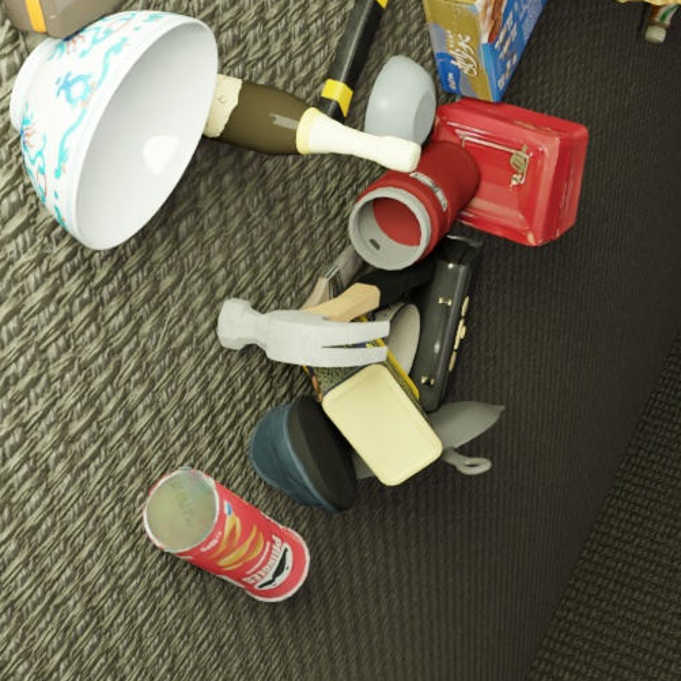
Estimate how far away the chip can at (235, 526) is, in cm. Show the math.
Edges: (149, 493), (307, 576)
True span across the line of sight ≈ 15.5 cm
Span in pixels = √((307 - 149)² + (576 - 493)²) = 178 px
Focal length ≈ 1250 px
Distance = focal length × true span / span in pixels = 1250 × 15.5 / 178 = 108.8 cm
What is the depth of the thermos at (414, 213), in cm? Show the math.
Edges: (361, 257), (467, 152)
True span across the line of sight ≈ 14.8 cm
Span in pixels = √((467 - 361)² + (257 - 152)²) = 149 px
Distance = focal length × true span / span in pixels = 1250 × 14.8 / 149 = 124.2 cm
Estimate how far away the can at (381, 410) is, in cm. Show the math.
Edges: (354, 372), (416, 474)
True span across the line of sight ≈ 11.2 cm
Span in pixels = √((416 - 354)² + (474 - 372)²) = 119 px
Distance = focal length × true span / span in pixels = 1250 × 11.2 / 119 = 117.6 cm
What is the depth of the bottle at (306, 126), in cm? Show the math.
Edges: (210, 103), (419, 160)
True span across the line of sight ≈ 14.7 cm
Span in pixels = √((419 - 210)² + (160 - 103)²) = 217 px
Distance = focal length × true span / span in pixels = 1250 × 14.7 / 217 = 84.7 cm
